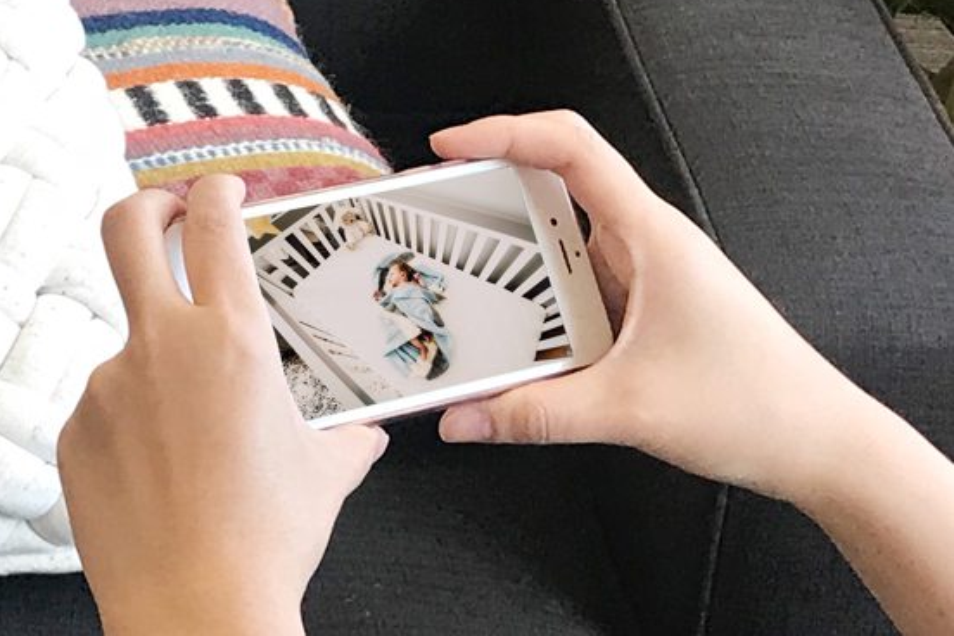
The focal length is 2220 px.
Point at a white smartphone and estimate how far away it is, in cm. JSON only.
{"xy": [424, 289], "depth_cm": 72.6}
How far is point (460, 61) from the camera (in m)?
1.05
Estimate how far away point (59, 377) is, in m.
0.72
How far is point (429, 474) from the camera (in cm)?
85.1
